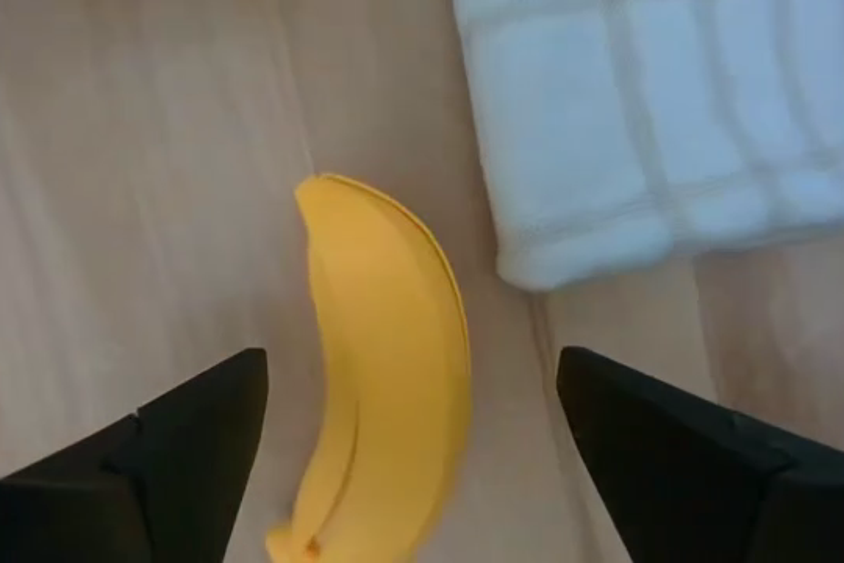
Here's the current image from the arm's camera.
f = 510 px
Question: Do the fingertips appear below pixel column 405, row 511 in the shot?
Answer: No

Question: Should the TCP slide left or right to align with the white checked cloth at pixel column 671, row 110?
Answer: Right

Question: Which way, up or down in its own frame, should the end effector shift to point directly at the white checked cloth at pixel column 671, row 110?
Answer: Up

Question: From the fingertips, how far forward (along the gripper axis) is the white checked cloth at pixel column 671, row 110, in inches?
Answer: Approximately 0.9 in

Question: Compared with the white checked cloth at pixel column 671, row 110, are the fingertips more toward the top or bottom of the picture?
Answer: Bottom

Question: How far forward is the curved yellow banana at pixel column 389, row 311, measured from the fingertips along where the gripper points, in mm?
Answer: Approximately 5 mm

